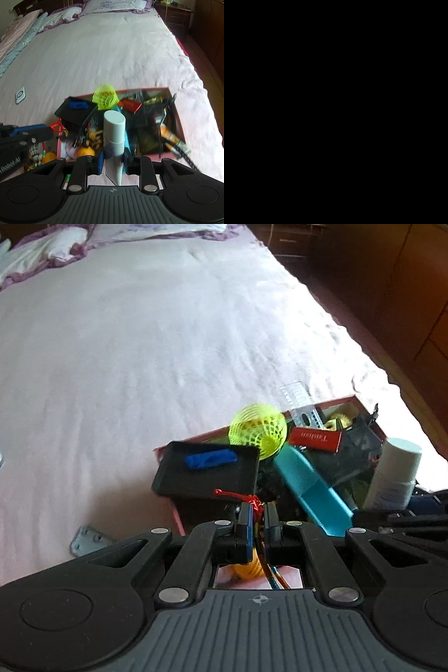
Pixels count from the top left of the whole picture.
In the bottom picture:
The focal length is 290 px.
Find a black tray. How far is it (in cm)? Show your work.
Position in the image: (207, 470)
Edge pixels: (157, 471), (257, 476)
Size in the image = √((257 - 157)² + (476 - 471)²) = 100 px
Real size ≈ 9.8 cm
Distance = focal length × real size / size in the image = 290 × 9.8 / 100 = 28.4 cm
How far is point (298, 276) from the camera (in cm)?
152.4
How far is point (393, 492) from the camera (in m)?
0.16
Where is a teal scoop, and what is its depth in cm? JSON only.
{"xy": [312, 491], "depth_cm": 28.4}
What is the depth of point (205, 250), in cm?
90.4
